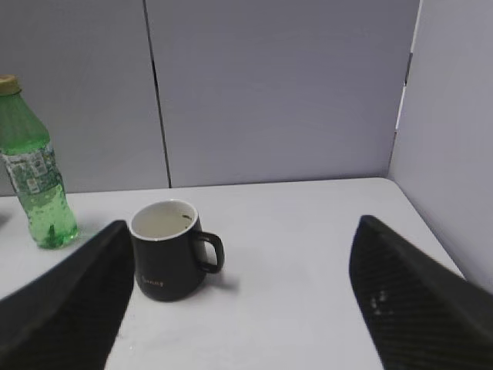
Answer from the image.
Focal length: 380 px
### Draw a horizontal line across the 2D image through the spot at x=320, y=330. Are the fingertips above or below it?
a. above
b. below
a.

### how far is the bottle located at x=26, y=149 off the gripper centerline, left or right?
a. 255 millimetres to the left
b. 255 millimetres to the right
a.

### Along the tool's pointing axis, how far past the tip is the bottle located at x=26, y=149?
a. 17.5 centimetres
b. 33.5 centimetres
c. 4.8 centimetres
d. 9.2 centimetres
b.

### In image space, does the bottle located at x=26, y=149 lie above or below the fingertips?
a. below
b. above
b.

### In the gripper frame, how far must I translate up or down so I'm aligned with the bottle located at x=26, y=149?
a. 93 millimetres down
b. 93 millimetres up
a.

